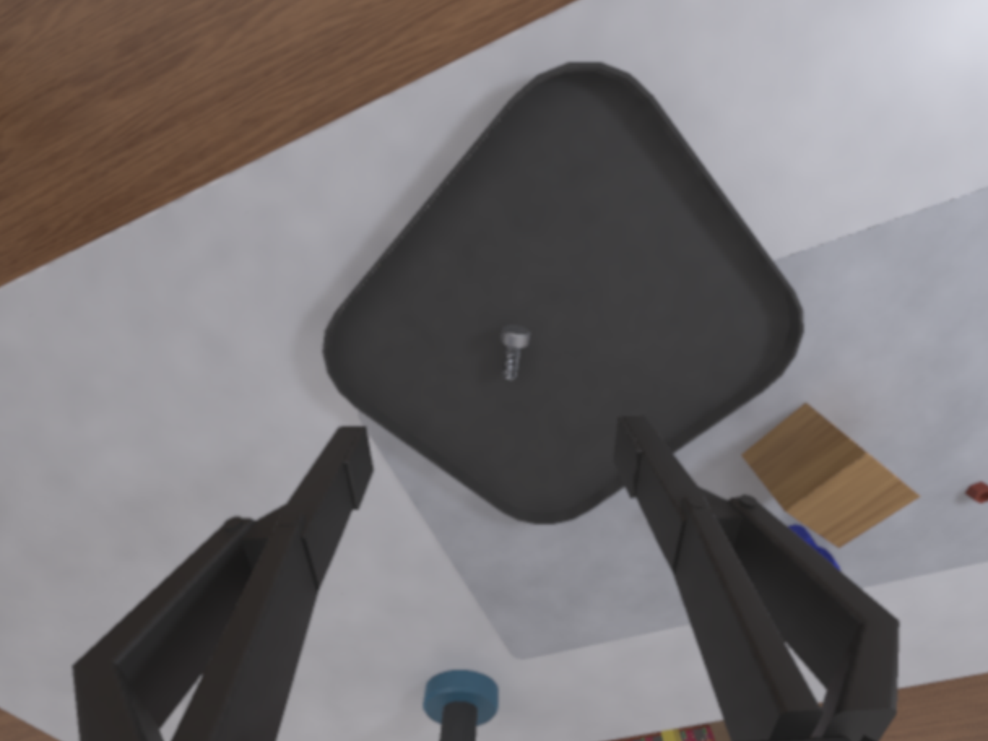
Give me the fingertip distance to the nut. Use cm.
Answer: around 44.5 cm
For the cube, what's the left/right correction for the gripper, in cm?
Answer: right 22.0 cm
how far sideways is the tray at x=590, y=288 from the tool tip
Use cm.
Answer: right 6.6 cm
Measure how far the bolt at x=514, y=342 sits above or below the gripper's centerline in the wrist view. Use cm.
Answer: up 0.3 cm
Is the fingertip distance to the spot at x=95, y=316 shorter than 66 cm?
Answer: yes
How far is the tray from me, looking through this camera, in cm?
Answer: around 27.7 cm
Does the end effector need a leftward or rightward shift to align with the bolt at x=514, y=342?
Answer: right
